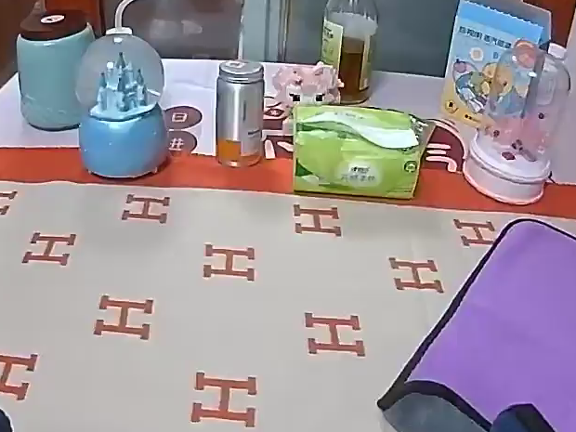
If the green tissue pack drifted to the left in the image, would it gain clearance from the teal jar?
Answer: No
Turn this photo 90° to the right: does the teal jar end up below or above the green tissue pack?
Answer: Above
